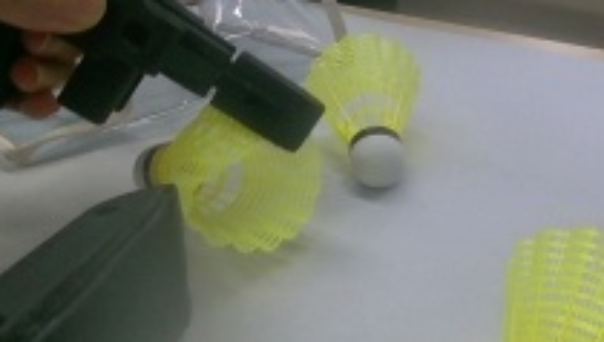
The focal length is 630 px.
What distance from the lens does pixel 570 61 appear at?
0.44 m

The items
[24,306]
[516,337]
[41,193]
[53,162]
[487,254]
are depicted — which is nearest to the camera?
[24,306]

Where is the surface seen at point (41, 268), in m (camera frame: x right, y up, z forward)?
(-0.027, -0.010, 0.071)

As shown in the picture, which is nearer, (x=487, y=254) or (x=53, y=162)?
(x=487, y=254)

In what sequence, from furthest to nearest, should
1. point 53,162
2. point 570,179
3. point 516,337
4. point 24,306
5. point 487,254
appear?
point 53,162
point 570,179
point 487,254
point 516,337
point 24,306

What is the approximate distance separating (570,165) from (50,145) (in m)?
0.28

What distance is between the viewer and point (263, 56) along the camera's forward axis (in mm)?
459

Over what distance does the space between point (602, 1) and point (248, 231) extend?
1.37 m

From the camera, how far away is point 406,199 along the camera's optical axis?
293 mm

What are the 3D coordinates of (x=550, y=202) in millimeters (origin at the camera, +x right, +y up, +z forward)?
(115, -15, 275)

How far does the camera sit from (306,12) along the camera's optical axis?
449 millimetres

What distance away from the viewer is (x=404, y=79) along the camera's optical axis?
0.33 m

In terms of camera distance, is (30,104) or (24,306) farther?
(30,104)

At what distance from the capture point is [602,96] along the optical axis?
0.38 metres

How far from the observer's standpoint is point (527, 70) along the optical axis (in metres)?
0.44

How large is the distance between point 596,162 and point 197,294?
20.6 cm

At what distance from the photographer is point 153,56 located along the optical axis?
0.22 meters

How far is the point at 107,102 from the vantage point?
0.24 metres

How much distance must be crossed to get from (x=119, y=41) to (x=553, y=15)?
145.7 centimetres

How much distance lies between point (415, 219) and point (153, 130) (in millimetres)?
184

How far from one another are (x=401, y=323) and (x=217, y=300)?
0.230 feet

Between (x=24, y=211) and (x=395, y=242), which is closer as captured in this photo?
(x=395, y=242)

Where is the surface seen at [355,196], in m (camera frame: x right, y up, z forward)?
(0.026, -0.012, 0.300)
